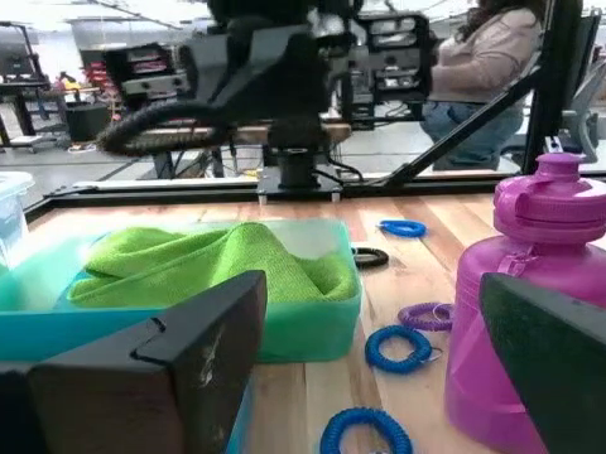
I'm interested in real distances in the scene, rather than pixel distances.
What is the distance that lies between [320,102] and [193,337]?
21.9 centimetres

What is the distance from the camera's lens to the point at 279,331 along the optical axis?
0.310 m

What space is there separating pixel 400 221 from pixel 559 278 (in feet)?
1.353

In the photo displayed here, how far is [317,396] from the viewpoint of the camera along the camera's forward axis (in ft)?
0.972

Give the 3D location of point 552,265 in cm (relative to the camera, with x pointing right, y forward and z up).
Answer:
(12.8, 19.9, -2.0)

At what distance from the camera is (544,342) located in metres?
0.075

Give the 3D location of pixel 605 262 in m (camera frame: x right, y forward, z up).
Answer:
(0.156, 0.198, -0.018)

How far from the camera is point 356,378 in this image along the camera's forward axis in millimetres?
311

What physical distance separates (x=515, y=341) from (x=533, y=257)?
0.138 m

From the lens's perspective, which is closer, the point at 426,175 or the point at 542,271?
the point at 542,271

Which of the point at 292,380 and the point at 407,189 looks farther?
the point at 407,189

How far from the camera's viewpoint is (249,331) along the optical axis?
3.68 inches

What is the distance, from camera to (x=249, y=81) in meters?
0.235

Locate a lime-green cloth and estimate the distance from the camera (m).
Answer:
[203, 257], 0.386 m

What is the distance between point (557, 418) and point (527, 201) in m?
0.150

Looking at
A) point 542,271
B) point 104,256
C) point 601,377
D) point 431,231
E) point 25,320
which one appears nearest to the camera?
point 601,377

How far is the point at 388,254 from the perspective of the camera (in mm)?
518

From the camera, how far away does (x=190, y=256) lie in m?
0.387
